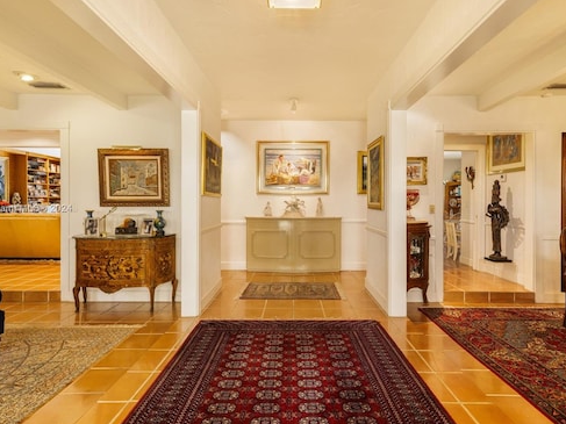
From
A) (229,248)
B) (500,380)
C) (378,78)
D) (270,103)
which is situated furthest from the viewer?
(229,248)

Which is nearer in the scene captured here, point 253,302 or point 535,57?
point 535,57

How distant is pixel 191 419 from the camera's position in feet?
6.52

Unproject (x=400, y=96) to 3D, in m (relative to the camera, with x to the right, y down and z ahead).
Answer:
(1.12, -1.09, 3.36)

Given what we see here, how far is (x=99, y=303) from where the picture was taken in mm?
4441

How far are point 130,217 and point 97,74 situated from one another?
1679mm

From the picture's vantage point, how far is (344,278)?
5.74m

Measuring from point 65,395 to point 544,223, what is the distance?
17.3ft

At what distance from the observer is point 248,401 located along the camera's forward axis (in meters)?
2.16

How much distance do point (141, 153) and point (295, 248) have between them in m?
2.90

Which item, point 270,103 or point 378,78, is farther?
point 270,103

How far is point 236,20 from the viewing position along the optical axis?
2.85 m

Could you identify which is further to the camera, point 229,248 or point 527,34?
point 229,248

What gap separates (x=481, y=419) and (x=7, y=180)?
10.7m

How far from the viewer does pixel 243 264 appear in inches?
253

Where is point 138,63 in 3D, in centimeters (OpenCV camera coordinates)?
(-98, -102, 248)

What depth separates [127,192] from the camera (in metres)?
4.53

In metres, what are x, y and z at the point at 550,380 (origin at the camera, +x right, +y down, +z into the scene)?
(1.82, 1.14, 2.38)

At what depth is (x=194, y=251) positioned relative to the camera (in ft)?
12.6

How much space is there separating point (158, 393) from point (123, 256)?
2.12 meters

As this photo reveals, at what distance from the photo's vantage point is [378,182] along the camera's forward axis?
4.23 metres

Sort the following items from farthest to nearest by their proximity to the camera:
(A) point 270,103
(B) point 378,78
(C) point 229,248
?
(C) point 229,248 > (A) point 270,103 > (B) point 378,78

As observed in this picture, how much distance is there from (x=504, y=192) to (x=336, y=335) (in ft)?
13.0
